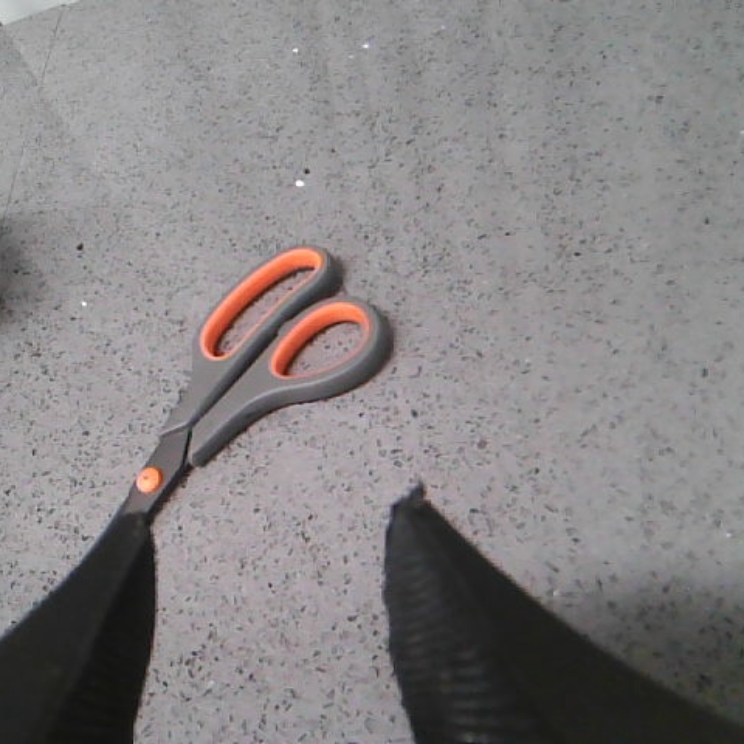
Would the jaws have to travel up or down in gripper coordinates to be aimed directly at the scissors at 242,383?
down

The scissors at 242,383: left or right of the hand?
left

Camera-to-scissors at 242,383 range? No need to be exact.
approx. 30 centimeters

